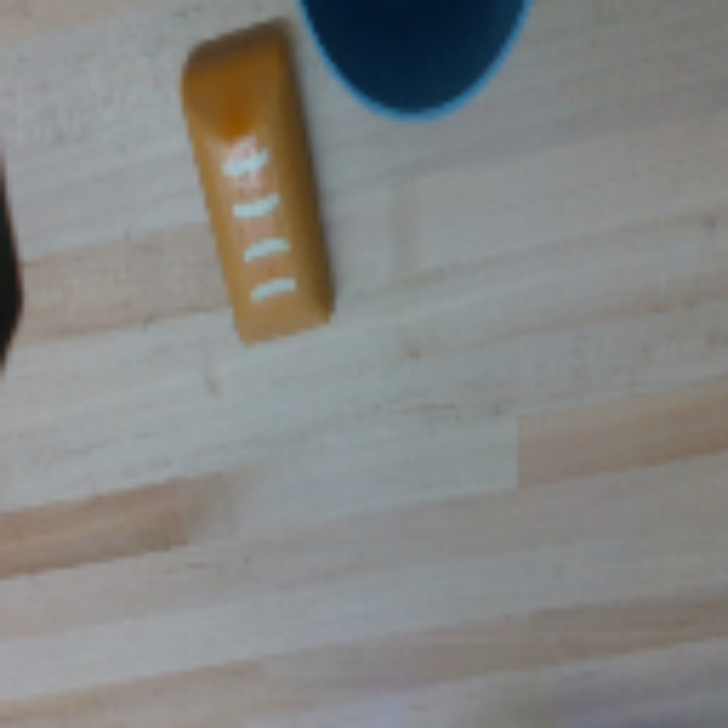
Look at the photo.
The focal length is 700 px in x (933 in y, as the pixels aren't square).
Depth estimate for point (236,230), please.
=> about 12.5 in
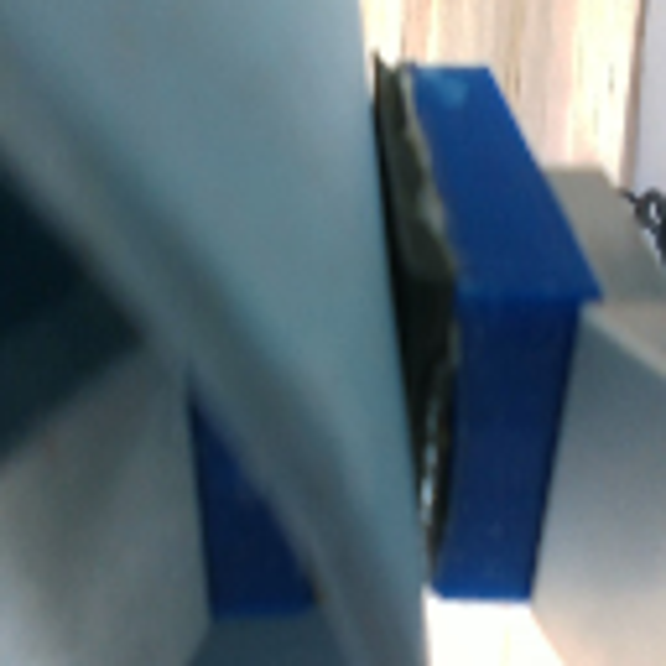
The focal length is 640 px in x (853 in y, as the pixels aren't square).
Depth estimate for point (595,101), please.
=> about 24.8 in
